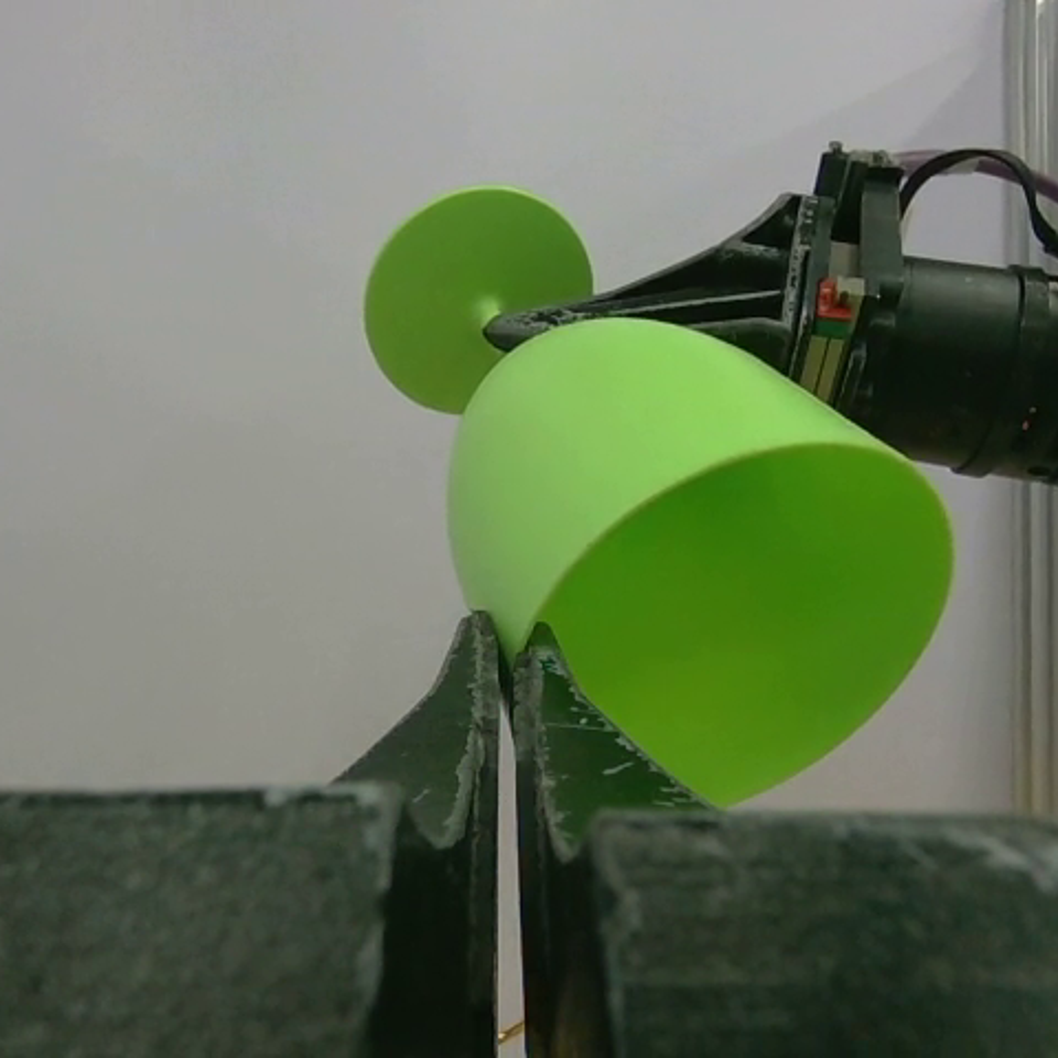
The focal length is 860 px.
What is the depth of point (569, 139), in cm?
67.3
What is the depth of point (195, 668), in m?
0.586
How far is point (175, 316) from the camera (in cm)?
57.2
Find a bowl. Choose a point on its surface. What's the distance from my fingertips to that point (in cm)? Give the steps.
Where the fingertips would meet: pixel (514, 641), depth ≈ 14.9 cm
Bowl: pixel (699, 552), depth ≈ 19.2 cm
Forward = object depth − fingertip depth = 19.2 − 14.9 = 4.3 cm
Right of the fingertips ≈ 4.1 cm
Down from the fingertips ≈ -1.4 cm
Straight-line distance = √(forward² + right² + down²) = √(4.3² + 4.1² + (-1.4)²) = 6.1 cm
